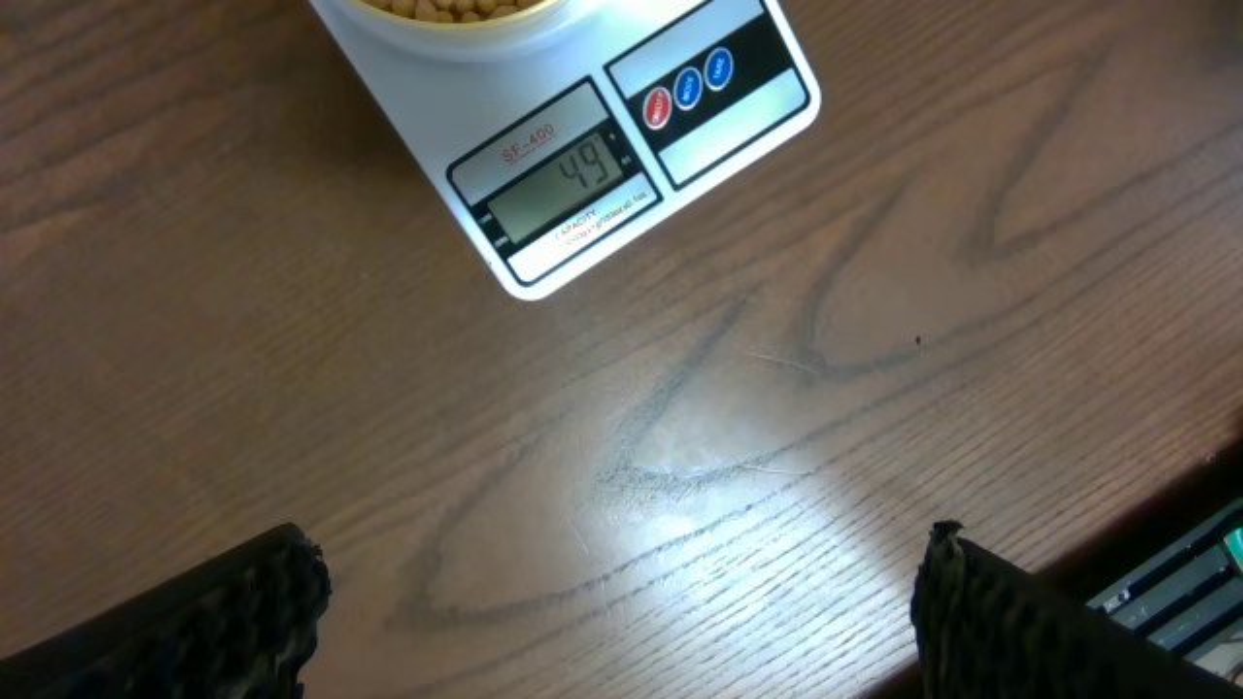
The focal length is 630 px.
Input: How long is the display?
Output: 5.1 cm
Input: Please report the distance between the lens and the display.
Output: 24.9 cm
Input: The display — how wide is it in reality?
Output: 1.9 cm
